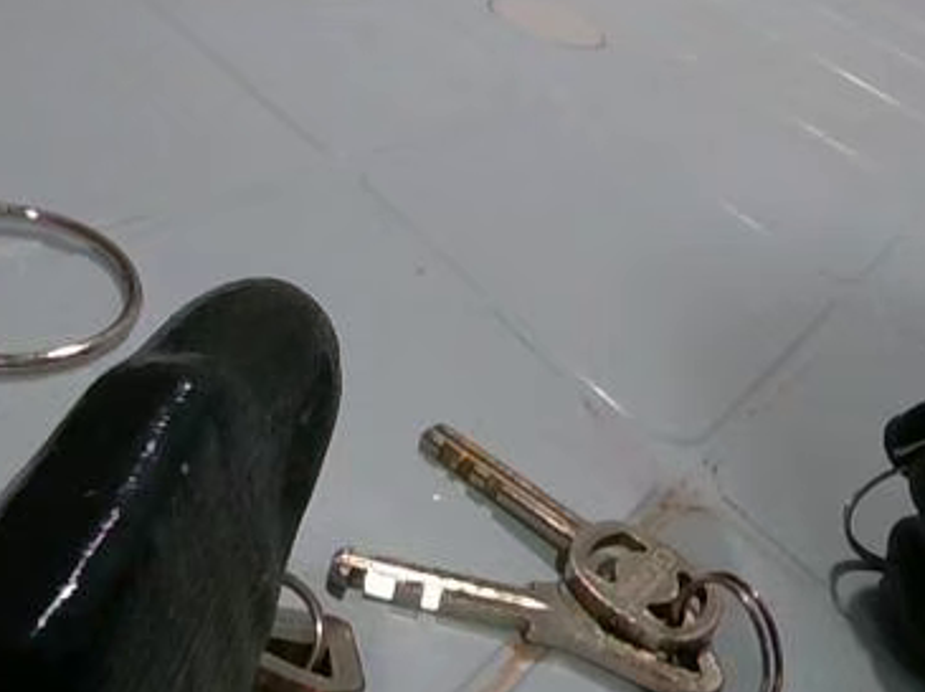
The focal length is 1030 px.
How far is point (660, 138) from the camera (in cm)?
34.0
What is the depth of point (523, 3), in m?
0.429
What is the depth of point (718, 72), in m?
0.438
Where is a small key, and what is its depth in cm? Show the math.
Position in the image: (538, 609)
Opposite edges: (339, 555), (721, 675)
Apparent size = √((721 - 339)² + (675 - 555)²) = 400 px
True size ≈ 6.0 cm
Distance = focal length × true size / apparent size = 1030 × 6.0 / 400 = 15.4 cm
